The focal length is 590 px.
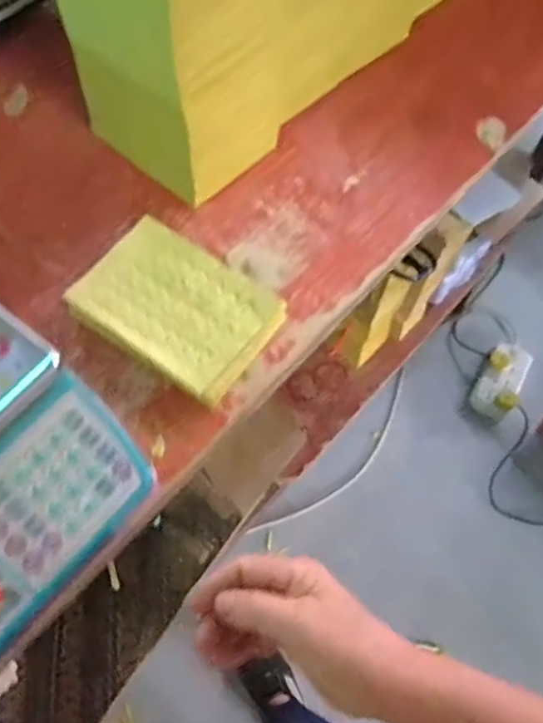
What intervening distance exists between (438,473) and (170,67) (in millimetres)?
1149

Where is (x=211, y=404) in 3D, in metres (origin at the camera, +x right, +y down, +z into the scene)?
(-0.052, 0.038, 0.502)

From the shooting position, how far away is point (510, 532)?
1.384 meters

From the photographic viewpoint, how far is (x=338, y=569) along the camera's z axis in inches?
53.53

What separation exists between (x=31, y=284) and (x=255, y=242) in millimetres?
219

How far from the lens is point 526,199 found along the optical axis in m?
1.131

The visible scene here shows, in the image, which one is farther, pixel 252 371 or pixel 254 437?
pixel 254 437

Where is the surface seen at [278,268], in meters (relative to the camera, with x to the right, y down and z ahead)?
(0.003, -0.086, 0.587)

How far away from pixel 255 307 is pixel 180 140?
0.174 m

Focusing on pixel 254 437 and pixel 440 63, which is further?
pixel 254 437

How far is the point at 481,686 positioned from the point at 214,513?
2.214ft

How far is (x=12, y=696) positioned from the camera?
0.814 meters

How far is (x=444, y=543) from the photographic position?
4.590 ft

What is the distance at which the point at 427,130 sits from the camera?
26.52 inches

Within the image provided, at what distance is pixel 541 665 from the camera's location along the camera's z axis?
4.257 ft

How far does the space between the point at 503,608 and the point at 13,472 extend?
127.5cm

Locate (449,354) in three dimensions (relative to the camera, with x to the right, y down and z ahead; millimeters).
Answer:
(430, -7, 1549)

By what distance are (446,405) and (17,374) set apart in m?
1.246

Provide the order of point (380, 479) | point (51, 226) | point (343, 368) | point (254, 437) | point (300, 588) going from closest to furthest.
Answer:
point (300, 588) < point (51, 226) < point (254, 437) < point (343, 368) < point (380, 479)

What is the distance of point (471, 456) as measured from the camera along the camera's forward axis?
145.3cm

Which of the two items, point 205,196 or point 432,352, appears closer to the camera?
point 205,196

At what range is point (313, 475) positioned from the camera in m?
1.401

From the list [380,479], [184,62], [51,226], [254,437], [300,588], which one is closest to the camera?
[300,588]
